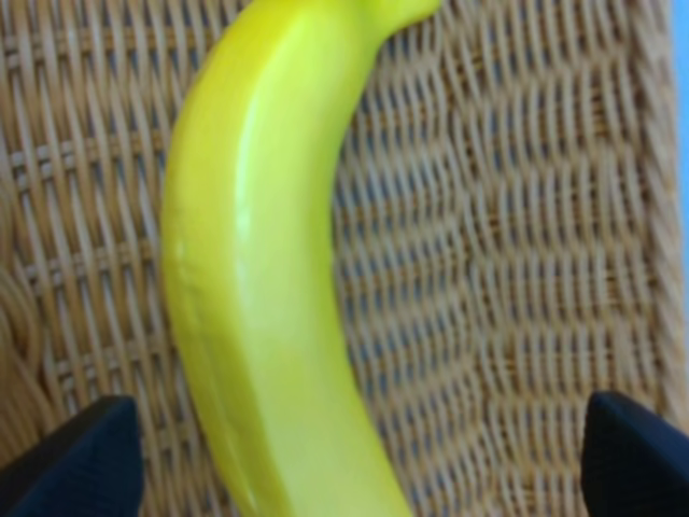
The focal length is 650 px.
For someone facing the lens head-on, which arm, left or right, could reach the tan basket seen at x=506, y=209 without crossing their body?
left
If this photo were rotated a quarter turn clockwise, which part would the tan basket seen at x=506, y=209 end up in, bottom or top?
bottom
